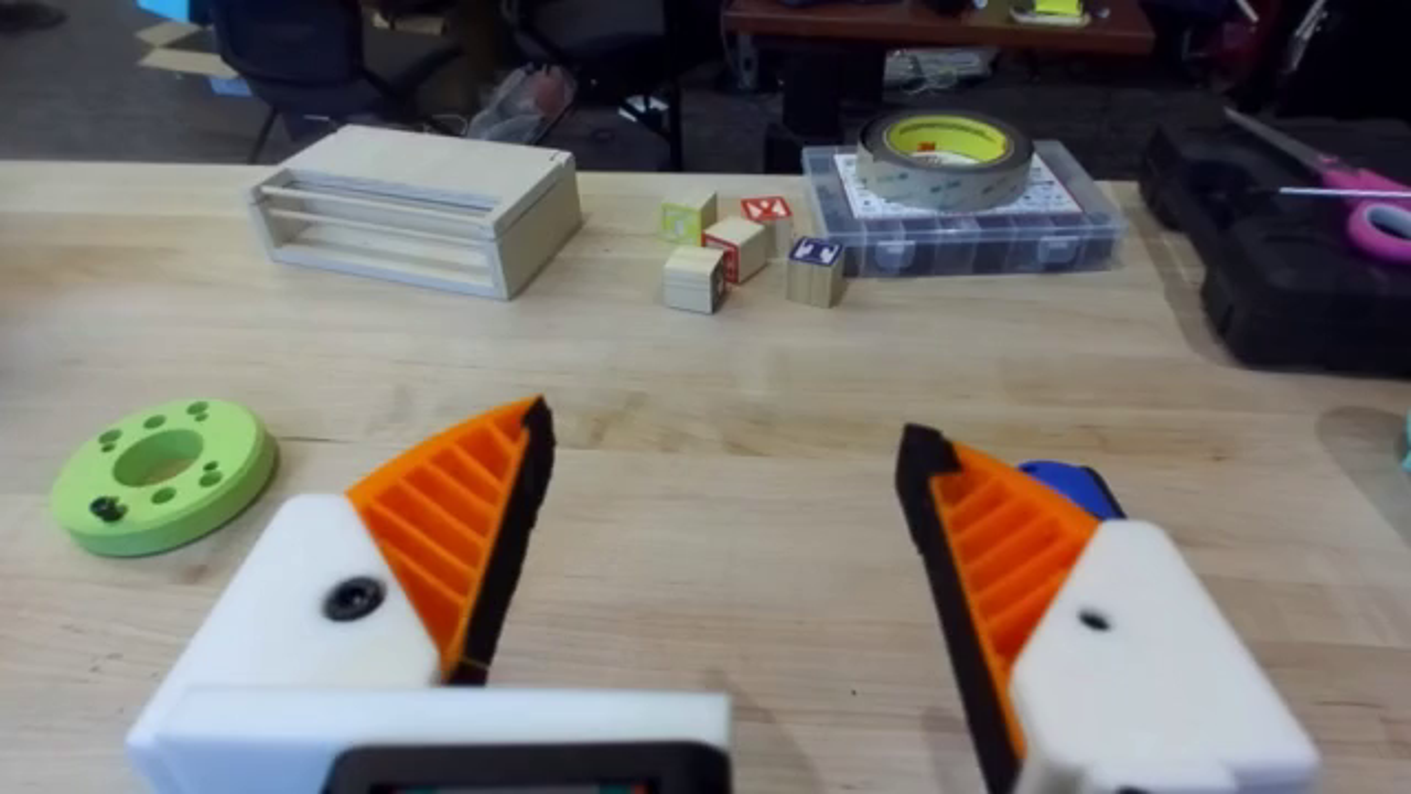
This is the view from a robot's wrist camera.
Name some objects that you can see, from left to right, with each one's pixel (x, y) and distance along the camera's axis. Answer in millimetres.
- green round disc: [164, 477]; 388 mm
- blue object: [225, 87]; 2838 mm
- black office chair: [303, 58]; 1951 mm
- wooden box: [422, 210]; 521 mm
- wooden alphabet block: [686, 215]; 541 mm
- wooden alphabet block: [693, 276]; 477 mm
- wooden alphabet block: [744, 243]; 501 mm
- wooden alphabet block: [774, 215]; 526 mm
- wooden alphabet block: [814, 265]; 480 mm
- tape roll: [940, 159]; 565 mm
- clear plastic organizer box: [1081, 237]; 504 mm
- blue object: [1083, 486]; 334 mm
- black plastic case: [1284, 285]; 411 mm

